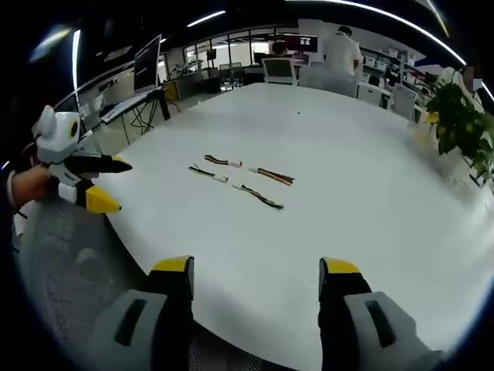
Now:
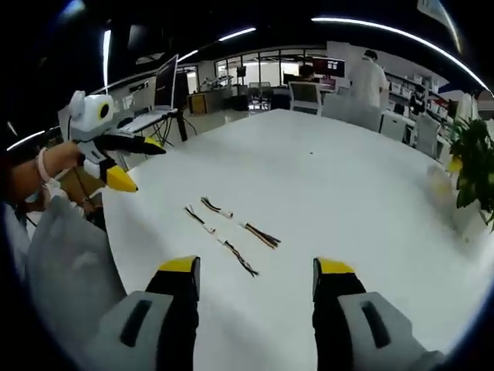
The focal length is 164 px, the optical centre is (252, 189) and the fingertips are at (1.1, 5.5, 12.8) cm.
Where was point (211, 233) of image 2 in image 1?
[224, 181]
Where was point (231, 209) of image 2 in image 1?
[239, 158]
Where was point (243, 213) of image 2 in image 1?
[251, 161]
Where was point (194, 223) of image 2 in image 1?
[203, 177]
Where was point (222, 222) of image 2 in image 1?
[232, 171]
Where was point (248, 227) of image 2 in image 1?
[260, 171]
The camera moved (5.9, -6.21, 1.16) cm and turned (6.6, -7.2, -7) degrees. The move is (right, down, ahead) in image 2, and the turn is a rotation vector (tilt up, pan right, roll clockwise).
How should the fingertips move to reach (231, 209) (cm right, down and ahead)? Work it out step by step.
Same point in image 1: (239, 158)
Lens distortion: small
Corrected for the turn = (239, 158) rotated by (-6.6, 7.2, 7) degrees = (262, 177)
Parallax in y = 177 − 209 = -32 px
Pixels from centre = 177 − 189 = -12 px
Depth = (focal length × move down − pixels from centre × move ahead) / parallax = (164 × (-6.21) − (-12) × 1.16) / (-32) = (-1018.44 − (-13.92)) / (-32) = -1004.52 / (-32) = 31.4 cm
Right of the camera = (x − centre x) × depth / focal length = (231 − 252) × 31.4 / 164 = -4.0 cm
Down from the camera = (y − centre y) × depth / focal length = (209 − 189) × 31.4 / 164 = 3.8 cm
From the fingertips = (right, down, depth) − fingertips = (-4.0, 3.8, 31.4) − (1.1, 5.5, 12.8) = (-5.1, -1.7, 18.6) cm
Between the fingers? no
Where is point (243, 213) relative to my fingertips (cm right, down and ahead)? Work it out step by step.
Same point in image 1: (251, 161)
Lens distortion: small
Corrected for the turn = (251, 161) rotated by (-6.6, 7.2, 7) degrees = (274, 181)
Parallax in y = 181 − 213 = -32 px
Pixels from centre = 181 − 189 = -8 px
Depth = (focal length × move down − pixels from centre × move ahead) / parallax = (164 × (-6.21) − (-8) × 1.16) / (-32) = (-1018.44 − (-9.28)) / (-32) = -1009.16 / (-32) = 31.5 cm
Right of the camera ≈ -1.7 cm
Down from the camera ≈ 4.8 cm
From the fingertips = (right, down, depth) − fingertips = (-1.7, 4.8, 31.5) − (1.1, 5.5, 12.8) = (-2.8, -0.7, 18.7) cm
Between the fingers? no
